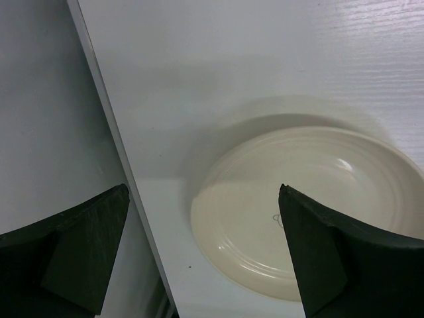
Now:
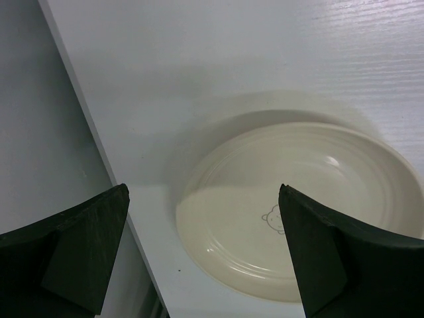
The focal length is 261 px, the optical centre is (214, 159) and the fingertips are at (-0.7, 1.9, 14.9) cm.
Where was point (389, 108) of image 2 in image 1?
[402, 116]
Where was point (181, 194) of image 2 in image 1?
[198, 190]
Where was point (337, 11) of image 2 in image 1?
[354, 21]
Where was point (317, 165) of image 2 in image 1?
[330, 168]
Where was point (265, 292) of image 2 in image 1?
[274, 291]
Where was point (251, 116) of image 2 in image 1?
[267, 119]
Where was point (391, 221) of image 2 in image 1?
[401, 225]
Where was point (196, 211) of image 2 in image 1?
[209, 208]
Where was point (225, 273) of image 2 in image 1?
[236, 271]
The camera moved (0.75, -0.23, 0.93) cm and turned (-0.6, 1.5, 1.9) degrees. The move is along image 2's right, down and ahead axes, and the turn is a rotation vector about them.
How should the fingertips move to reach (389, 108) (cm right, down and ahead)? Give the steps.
Match in image 1: (402, 116)
Lens distortion: small
With the camera's turn undone = (402, 116) rotated by (0.6, -1.5, -1.9) degrees = (391, 108)
Shift in x = 391 - 389 = 2 px, too small to triangulate
Estimated depth ~ 17.9 cm
Right of the camera ~ 12.2 cm
Down from the camera ~ -3.5 cm
From the fingertips = (right, down, depth) - fingertips = (12.2, -3.5, 17.9) - (-0.7, 1.9, 14.9) = (12.9, -5.4, 3.0) cm
Between the fingers? no
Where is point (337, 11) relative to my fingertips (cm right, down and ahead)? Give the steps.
Match in image 1: (354, 21)
Lens distortion: small
With the camera's turn undone = (354, 21) rotated by (0.6, -1.5, -1.9) degrees = (341, 15)
Shift in x = 341 - 337 = 4 px, too small to triangulate
Estimated depth ~ 15.5 cm
Right of the camera = (x - centre x) * depth / focal length = (337 - 214) * 15.5 / 261 = 7.3 cm
Down from the camera = (y - centre y) * depth / focal length = (11 - 159) * 15.5 / 261 = -8.8 cm
From the fingertips = (right, down, depth) - fingertips = (7.3, -8.8, 15.5) - (-0.7, 1.9, 14.9) = (8.0, -10.7, 0.6) cm
Between the fingers? no
